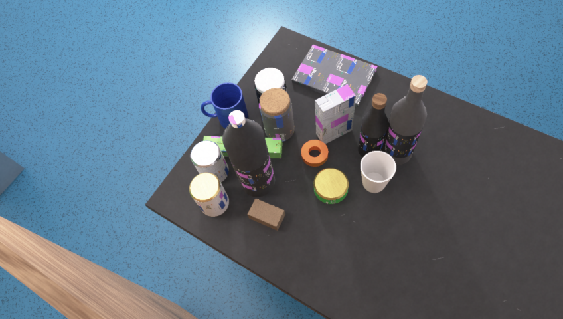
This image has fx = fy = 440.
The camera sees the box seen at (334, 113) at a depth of 1.051 m.
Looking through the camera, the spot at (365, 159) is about 1.040 m away.
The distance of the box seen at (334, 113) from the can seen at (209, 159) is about 0.317 m.
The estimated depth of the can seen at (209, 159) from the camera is 1.045 m.
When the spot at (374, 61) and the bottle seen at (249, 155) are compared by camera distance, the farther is the spot at (374, 61).
